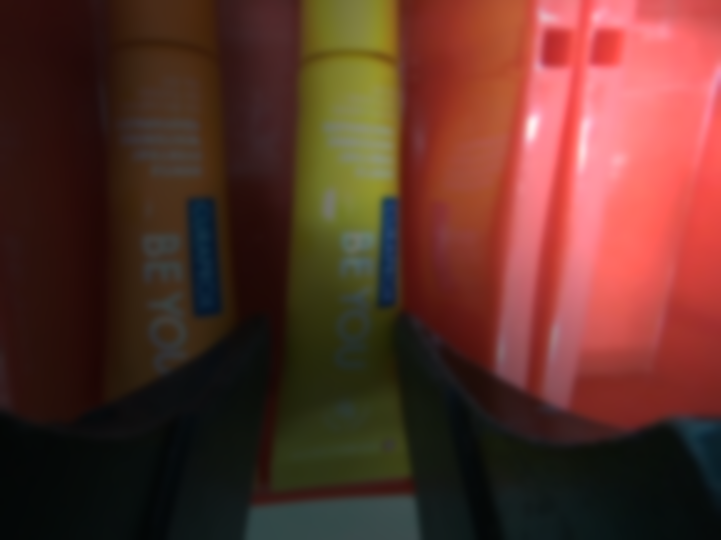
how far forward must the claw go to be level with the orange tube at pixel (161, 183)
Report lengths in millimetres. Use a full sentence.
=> Along the gripper's pointing direction, the orange tube at pixel (161, 183) lies ahead of the fingertips by 14 millimetres.
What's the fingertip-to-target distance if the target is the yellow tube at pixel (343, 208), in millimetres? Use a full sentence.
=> Distance from the claw tips to the yellow tube at pixel (343, 208) is estimated at 37 millimetres.
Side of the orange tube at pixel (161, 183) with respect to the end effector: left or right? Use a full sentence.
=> Relative to my fingers, the orange tube at pixel (161, 183) is on my left.
